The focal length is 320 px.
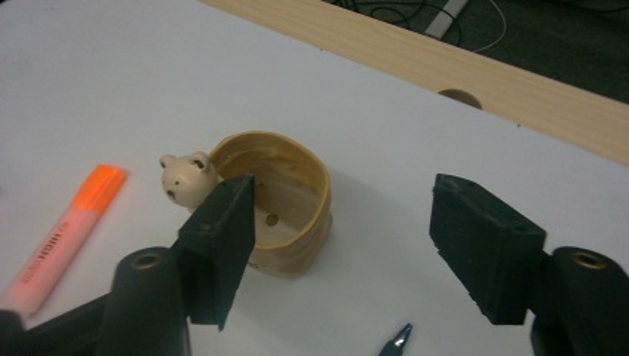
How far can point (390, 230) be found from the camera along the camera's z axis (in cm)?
23.5

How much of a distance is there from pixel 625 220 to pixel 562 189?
42mm

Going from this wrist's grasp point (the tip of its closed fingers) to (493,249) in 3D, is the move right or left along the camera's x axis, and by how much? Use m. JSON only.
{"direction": "right", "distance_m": 0.032}

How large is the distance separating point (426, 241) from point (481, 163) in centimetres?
8.2

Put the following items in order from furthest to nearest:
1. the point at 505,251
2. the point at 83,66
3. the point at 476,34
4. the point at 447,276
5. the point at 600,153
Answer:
1. the point at 476,34
2. the point at 83,66
3. the point at 600,153
4. the point at 447,276
5. the point at 505,251

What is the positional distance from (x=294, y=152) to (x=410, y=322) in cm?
13.1

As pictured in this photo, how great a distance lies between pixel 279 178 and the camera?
211 millimetres

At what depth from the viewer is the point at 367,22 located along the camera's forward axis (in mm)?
381

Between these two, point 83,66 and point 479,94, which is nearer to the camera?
point 479,94

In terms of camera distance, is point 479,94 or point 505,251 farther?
point 479,94

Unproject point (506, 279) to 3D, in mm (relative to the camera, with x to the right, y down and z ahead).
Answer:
(43, 23, 71)

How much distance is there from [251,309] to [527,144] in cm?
25.1

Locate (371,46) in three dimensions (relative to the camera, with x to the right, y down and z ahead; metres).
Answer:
(0.064, -0.146, 0.359)

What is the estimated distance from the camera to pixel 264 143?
0.637 feet

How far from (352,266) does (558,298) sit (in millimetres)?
170

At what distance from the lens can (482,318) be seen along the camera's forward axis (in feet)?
0.668

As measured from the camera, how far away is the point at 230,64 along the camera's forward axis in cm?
33.2

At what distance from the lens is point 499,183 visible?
24.8 cm

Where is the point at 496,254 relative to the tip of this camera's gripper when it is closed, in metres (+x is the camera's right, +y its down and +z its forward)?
(0.032, 0.011, -0.041)

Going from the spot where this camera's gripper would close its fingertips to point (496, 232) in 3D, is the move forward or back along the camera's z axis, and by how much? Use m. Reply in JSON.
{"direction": "back", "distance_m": 0.041}

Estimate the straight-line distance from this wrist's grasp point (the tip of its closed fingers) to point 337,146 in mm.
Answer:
166

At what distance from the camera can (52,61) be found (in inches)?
13.68

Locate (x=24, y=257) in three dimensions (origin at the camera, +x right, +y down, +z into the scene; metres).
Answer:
(-0.218, 0.060, 0.241)

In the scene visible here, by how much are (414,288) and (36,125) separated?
36.5 centimetres

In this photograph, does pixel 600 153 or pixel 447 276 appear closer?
pixel 447 276

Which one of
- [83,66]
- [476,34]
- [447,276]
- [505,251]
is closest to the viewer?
[505,251]

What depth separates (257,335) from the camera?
0.677ft
